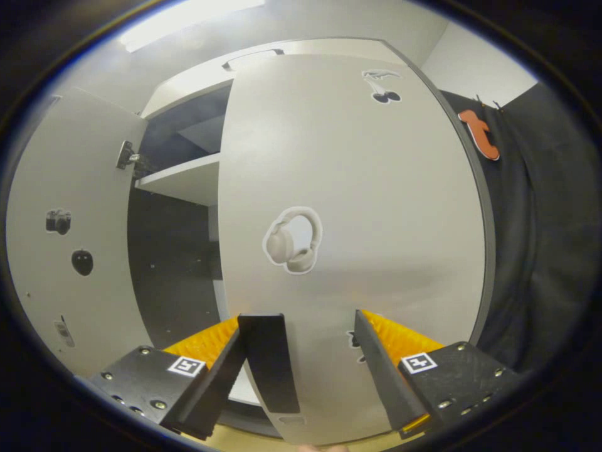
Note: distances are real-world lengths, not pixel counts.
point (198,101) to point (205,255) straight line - 41.5 cm.
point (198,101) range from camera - 26.2 cm.
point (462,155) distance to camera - 15.4 cm.
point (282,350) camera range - 12.3 cm.
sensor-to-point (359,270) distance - 14.7 cm.
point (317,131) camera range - 16.5 cm.
